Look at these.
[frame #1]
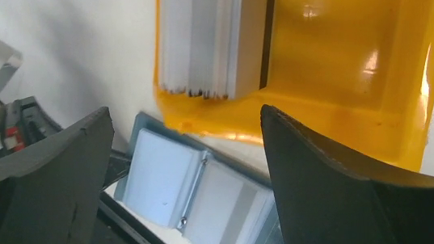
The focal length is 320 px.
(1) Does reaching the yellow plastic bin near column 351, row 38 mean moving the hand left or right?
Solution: Right.
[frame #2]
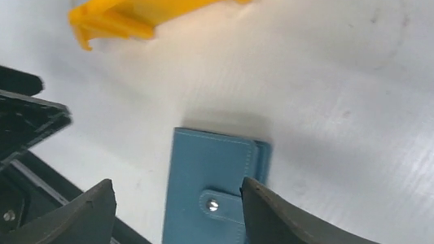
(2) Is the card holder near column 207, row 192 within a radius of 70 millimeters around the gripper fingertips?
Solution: No.
